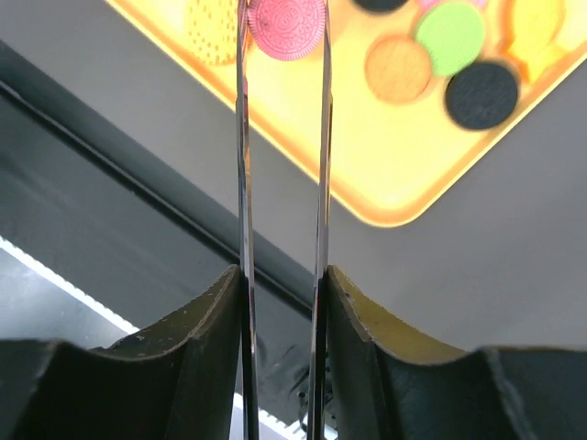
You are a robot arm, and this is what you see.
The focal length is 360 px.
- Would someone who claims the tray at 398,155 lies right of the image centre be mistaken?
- No
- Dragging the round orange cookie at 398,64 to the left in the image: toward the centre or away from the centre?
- Toward the centre
